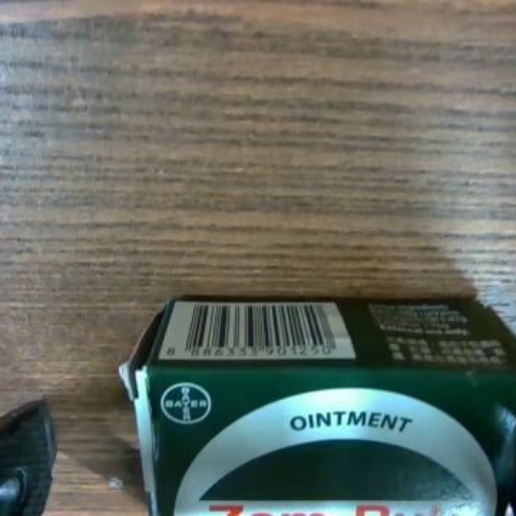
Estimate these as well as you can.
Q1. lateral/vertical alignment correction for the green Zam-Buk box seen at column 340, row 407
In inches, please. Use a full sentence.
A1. Lining up the fingers on the green Zam-Buk box means moving them 0.3 inches right and 0.8 inches up.

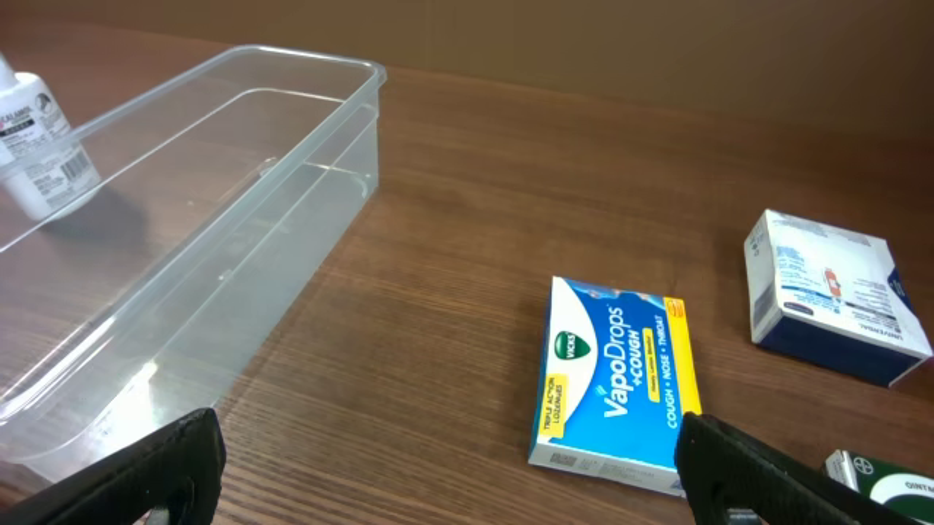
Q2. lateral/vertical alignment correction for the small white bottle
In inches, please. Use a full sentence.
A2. Lining up the fingers on the small white bottle means moving them 8.7 inches left and 0.2 inches up.

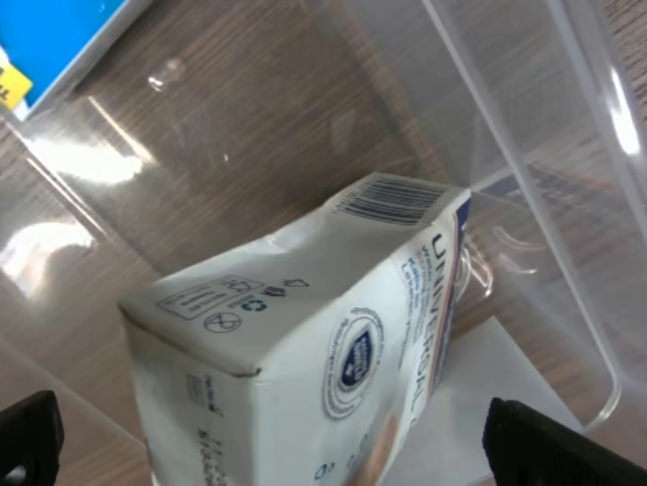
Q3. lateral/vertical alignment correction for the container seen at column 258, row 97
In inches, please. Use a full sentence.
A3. Lining up the fingers on the container seen at column 258, row 97 means moving them 0.3 inches left and 2.1 inches up.

